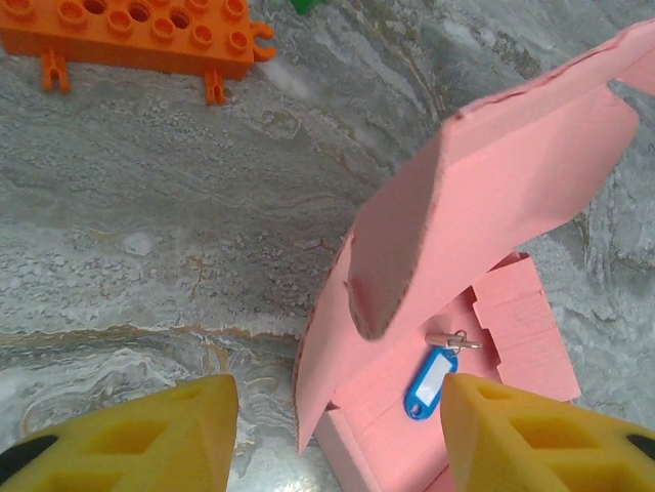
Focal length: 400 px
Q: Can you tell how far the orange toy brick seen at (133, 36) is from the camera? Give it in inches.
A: 6 inches or so.
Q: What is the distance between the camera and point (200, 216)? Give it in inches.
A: 7 inches or so.
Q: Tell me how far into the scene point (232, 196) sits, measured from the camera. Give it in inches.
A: Estimated at 8 inches.
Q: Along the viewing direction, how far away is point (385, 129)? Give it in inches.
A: Maybe 10 inches.
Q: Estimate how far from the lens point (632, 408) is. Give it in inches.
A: Estimated at 15 inches.
